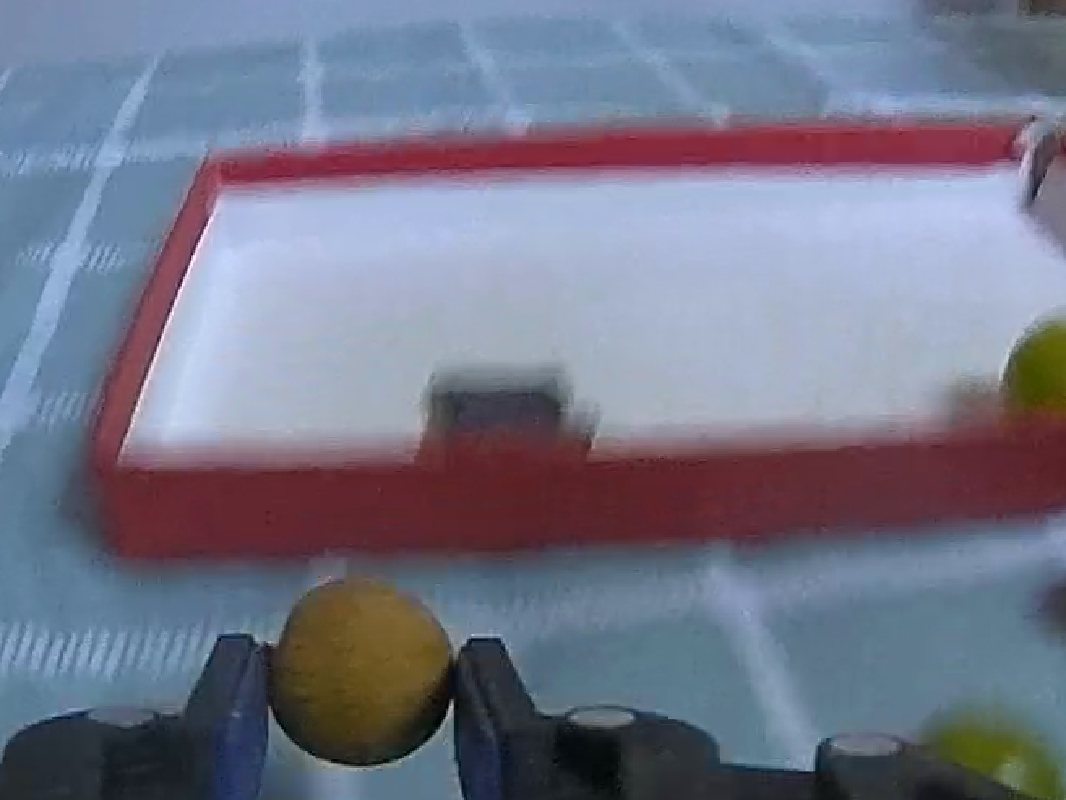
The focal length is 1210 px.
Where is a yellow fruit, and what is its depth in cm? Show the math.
Location: (364, 658)
Endpoints: (360, 578), (360, 765)
Size in the image = 765 - 578 = 187 px
True size ≈ 2.2 cm
Depth = focal length × true size / size in the image = 1210 × 2.2 / 187 = 14.2 cm
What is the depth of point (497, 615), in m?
0.250
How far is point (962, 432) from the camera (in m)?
0.241
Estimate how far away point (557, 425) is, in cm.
25.4
